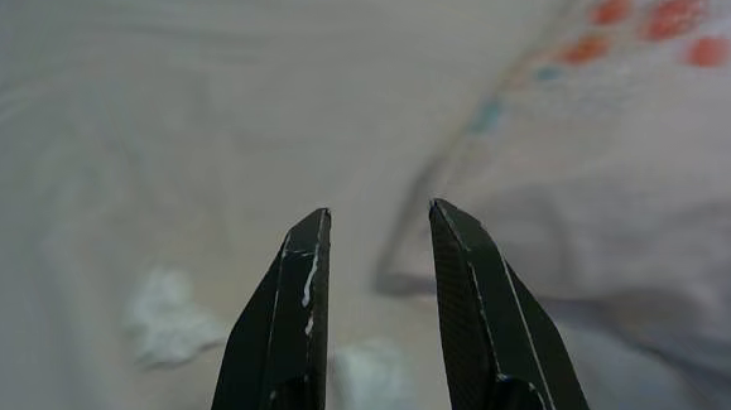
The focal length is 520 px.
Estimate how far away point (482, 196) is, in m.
0.32
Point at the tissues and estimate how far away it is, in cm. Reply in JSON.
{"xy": [166, 317], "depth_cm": 35.5}
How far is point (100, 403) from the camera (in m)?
0.33
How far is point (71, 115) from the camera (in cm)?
54.7
